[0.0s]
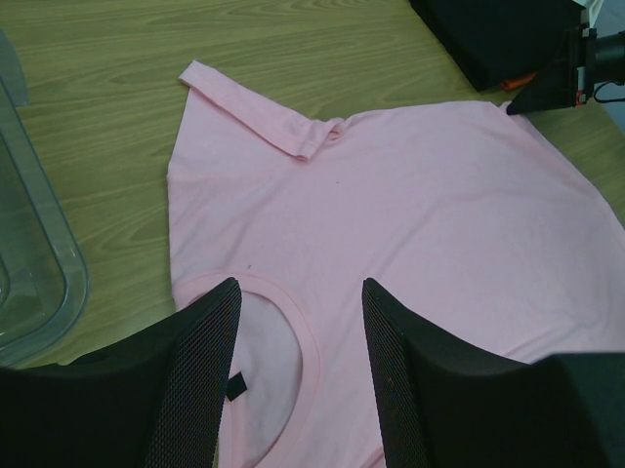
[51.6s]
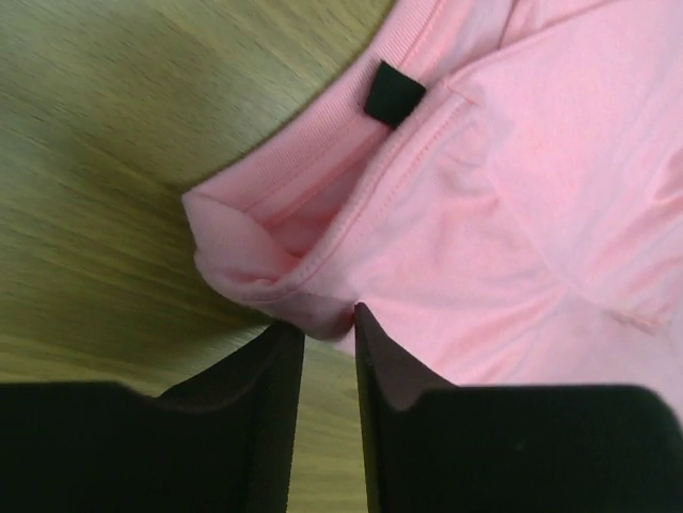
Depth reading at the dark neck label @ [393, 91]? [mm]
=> Around 126 mm.
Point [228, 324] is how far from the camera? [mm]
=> Around 143 mm.
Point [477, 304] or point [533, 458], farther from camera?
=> Point [477, 304].
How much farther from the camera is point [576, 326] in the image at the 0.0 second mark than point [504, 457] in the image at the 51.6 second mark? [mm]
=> 440 mm.
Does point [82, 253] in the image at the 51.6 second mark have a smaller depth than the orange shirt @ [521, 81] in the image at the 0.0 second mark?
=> Yes.
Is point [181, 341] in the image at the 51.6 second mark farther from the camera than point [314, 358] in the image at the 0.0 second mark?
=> No.
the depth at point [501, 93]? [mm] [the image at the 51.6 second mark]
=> Around 146 mm.
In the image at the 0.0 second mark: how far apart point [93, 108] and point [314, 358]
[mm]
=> Around 323 mm.
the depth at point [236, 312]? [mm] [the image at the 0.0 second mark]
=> Around 145 mm.
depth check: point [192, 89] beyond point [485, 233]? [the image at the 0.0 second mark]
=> No.
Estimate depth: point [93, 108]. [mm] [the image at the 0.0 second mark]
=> Around 371 mm.
